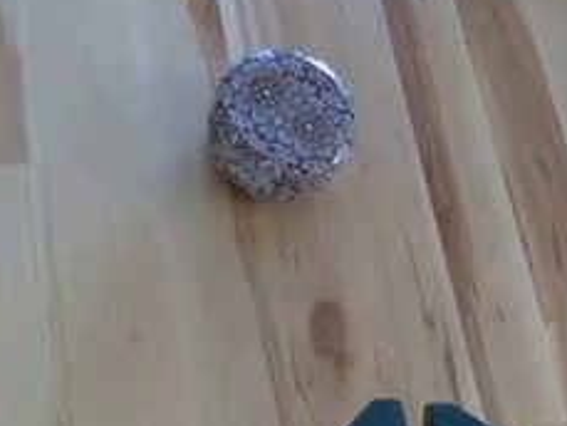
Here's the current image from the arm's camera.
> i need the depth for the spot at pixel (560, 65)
approx. 45.1 centimeters
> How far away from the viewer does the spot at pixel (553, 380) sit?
approx. 37.1 centimeters
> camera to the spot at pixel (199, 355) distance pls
approx. 33.8 centimeters
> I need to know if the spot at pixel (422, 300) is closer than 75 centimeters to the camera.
yes
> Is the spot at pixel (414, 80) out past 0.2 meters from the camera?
yes
